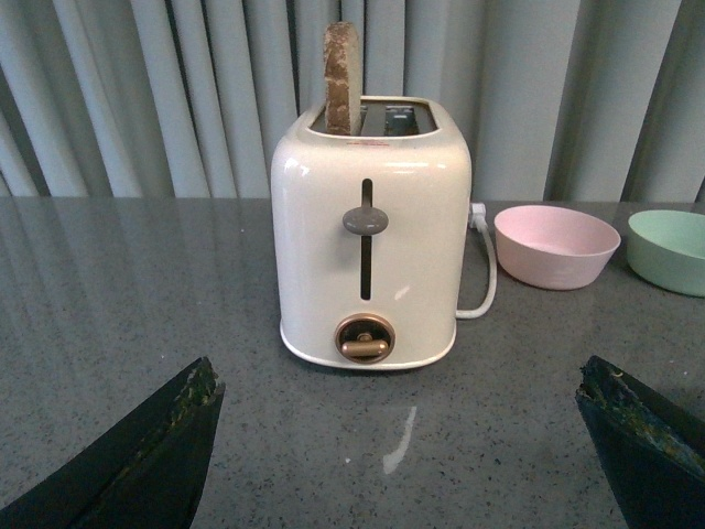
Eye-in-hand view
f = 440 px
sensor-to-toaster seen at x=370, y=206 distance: 0.24 m
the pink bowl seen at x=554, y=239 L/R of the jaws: Right
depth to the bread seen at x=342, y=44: 0.29 m
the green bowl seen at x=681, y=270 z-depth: 0.39 m
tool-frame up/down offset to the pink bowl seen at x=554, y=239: Down by 0.14 m
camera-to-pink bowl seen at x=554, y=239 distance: 0.48 m
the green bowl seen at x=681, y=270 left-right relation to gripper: Right
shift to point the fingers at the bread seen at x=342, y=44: Left by 0.02 m, up by 0.05 m
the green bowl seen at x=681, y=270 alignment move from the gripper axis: Right by 0.29 m, down by 0.13 m
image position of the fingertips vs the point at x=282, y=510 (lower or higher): Higher
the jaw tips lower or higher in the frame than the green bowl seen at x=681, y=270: Lower
